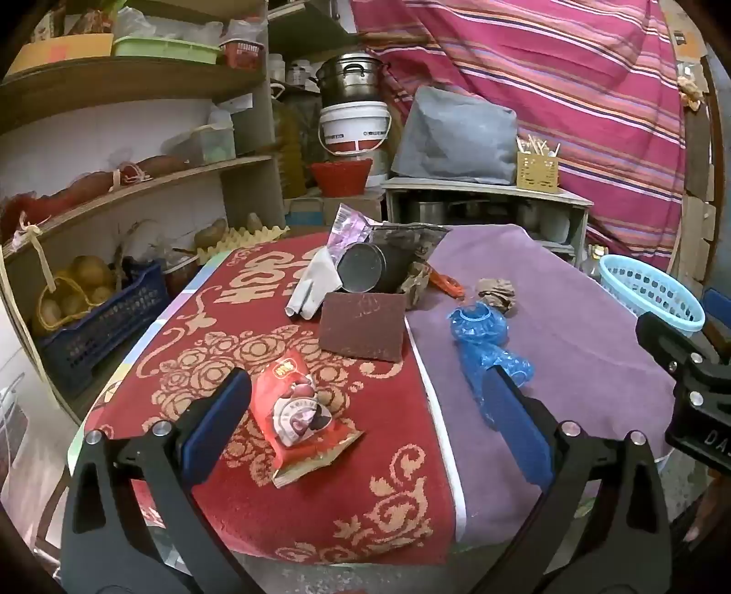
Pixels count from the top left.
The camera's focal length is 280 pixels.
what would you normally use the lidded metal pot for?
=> cooking food
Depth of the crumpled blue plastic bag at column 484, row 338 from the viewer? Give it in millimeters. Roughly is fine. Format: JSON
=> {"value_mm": 224}
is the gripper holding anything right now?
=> no, nothing
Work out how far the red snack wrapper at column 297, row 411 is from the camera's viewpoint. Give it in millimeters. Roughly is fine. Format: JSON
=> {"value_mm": 167}
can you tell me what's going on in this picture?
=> robot grippers reach toward a cloth-covered table scattered with wrappers, a dark can and a blue plastic bag, with cluttered shelves and a striped pink cloth behind it.
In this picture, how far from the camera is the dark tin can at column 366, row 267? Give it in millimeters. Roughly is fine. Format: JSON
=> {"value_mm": 290}
